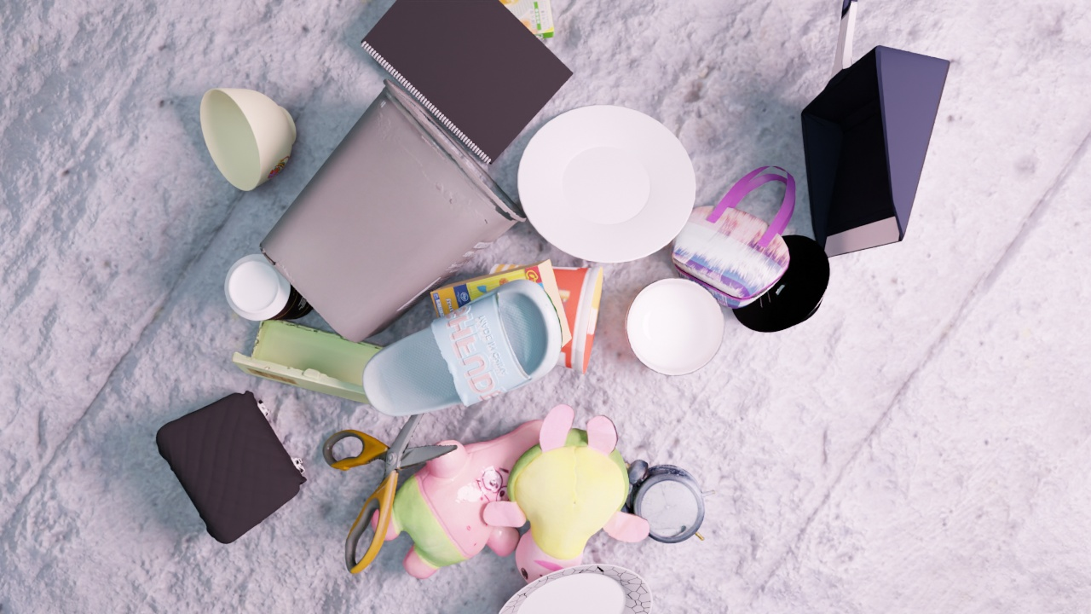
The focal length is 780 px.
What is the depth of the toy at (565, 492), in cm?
89.2
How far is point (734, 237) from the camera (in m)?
0.88
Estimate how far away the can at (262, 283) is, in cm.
89.4
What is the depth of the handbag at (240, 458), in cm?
93.0
